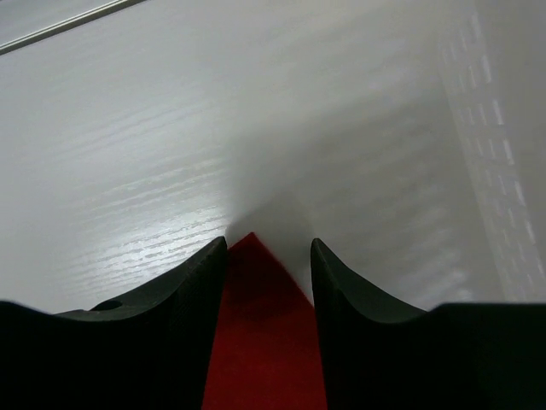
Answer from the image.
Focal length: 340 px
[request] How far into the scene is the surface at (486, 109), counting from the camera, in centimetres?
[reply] approx. 14.2cm
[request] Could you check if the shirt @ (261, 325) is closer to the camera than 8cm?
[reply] no
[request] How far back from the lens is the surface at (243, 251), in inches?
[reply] approx. 6.1in
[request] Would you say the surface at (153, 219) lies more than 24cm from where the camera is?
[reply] no
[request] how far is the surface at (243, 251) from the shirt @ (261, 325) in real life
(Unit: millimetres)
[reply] approx. 36mm
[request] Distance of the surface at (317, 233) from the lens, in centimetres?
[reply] approx. 15.3cm
